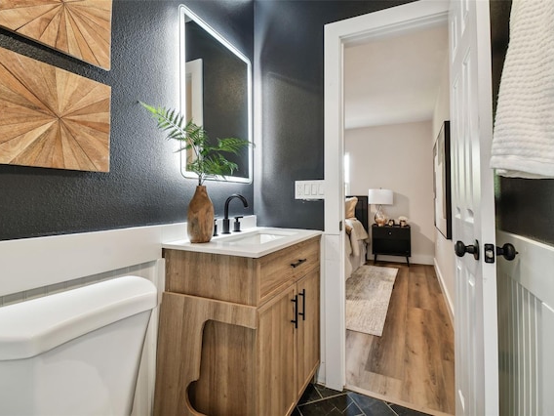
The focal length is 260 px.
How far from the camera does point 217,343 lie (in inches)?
42.0

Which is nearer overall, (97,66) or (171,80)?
(97,66)

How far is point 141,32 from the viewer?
3.85 ft

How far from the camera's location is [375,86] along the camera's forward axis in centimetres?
321

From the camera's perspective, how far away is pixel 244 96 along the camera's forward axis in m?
1.80

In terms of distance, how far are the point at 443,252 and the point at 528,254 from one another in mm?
2727

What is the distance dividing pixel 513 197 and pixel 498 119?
0.52 metres

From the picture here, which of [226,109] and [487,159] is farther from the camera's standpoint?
[226,109]

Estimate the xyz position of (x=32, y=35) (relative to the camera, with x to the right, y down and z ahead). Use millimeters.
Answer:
(-738, -522, 835)

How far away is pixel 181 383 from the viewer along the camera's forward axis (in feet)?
3.52

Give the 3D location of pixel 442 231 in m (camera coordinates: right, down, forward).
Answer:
(1.85, 0.27, 2.83)

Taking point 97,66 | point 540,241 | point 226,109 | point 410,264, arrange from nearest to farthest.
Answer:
point 540,241 < point 97,66 < point 226,109 < point 410,264

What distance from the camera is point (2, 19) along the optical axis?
2.55 feet

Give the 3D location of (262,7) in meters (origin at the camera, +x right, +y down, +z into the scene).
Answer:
(-0.10, -1.43, 1.88)

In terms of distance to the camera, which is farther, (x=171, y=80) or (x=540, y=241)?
(x=171, y=80)

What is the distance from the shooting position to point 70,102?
0.92m

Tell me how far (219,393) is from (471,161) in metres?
1.29

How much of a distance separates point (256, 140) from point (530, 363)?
1.74m

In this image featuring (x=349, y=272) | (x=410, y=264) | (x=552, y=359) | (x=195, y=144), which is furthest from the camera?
(x=410, y=264)

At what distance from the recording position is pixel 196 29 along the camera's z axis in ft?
4.79

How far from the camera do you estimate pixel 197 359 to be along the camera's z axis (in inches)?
41.5

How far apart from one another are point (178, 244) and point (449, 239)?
2445mm

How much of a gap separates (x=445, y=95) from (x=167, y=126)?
2819 mm
